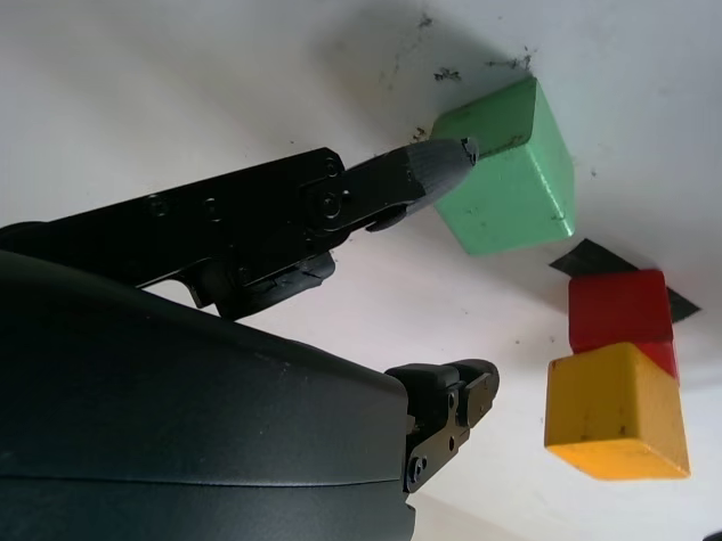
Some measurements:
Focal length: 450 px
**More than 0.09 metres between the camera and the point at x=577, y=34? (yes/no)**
yes

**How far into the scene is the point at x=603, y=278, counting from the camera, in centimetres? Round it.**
25

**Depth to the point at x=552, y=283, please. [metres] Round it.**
0.27

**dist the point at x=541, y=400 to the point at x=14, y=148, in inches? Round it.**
18

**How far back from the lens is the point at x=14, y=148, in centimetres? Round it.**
33

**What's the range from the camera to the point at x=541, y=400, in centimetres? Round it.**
38

